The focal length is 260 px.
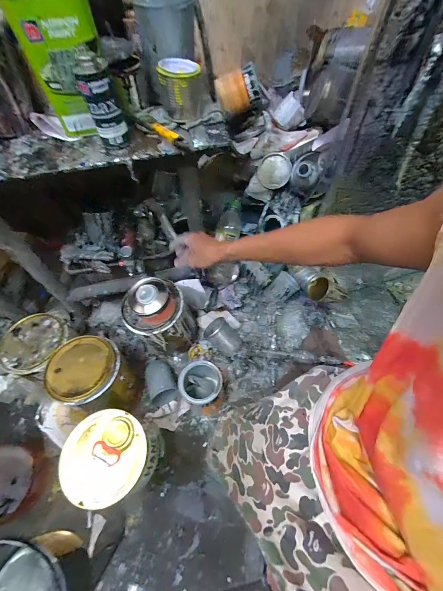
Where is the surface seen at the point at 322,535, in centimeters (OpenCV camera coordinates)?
(14.4, 34.2, 37.5)

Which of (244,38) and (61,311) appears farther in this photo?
(61,311)

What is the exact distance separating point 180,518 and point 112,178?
0.904 metres

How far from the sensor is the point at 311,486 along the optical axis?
43.8cm

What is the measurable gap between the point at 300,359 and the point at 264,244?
16.01 inches

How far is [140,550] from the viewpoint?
591 mm

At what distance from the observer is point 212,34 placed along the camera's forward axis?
0.747 m

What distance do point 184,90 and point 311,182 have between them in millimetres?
368

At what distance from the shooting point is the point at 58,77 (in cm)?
41.2

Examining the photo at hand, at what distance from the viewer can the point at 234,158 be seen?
30.55 inches

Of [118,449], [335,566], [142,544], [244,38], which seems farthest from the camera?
[244,38]

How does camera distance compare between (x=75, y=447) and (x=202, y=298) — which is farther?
(x=202, y=298)

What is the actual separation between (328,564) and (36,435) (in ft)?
2.493

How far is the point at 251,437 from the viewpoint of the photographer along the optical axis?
53.3 cm

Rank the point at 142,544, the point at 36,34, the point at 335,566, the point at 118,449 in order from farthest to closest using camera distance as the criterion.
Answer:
the point at 142,544
the point at 118,449
the point at 36,34
the point at 335,566

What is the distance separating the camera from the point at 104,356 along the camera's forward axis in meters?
0.628

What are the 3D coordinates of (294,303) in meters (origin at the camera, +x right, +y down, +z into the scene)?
(0.254, 0.029, 0.920)

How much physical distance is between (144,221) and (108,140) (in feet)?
1.144

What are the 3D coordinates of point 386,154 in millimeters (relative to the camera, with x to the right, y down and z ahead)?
(385, -327, 613)

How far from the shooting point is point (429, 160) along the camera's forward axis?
0.649 meters

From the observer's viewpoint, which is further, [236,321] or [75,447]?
[236,321]

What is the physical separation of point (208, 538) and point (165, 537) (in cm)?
9.8

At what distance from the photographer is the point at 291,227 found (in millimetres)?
445
